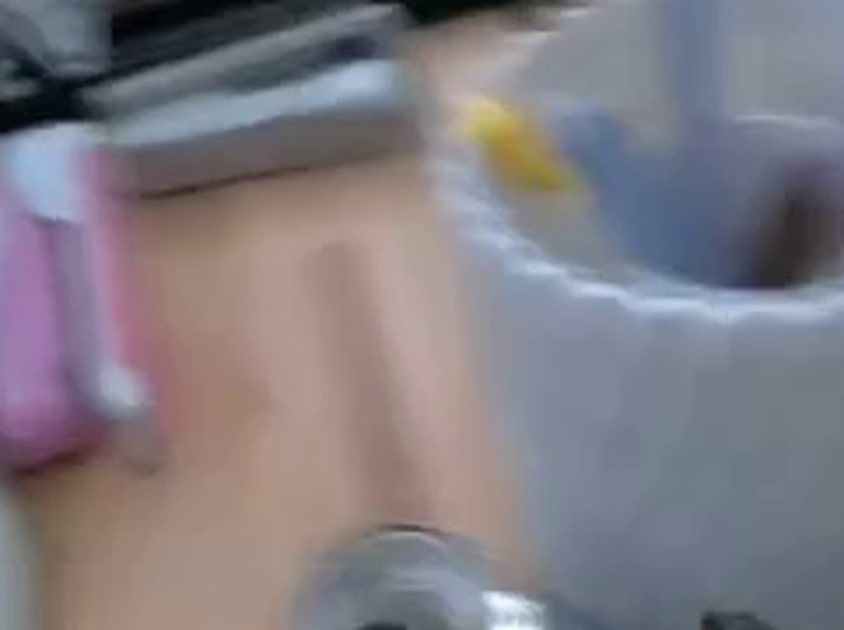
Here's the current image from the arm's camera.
dist the pink stapler seen at (40, 390) to the grey stapler seen at (295, 103) ... 16.3 cm
farther object (the pink stapler seen at (40, 390) | the grey stapler seen at (295, 103)) ... the grey stapler
approx. length of the grey stapler seen at (295, 103) ... 11.4 cm
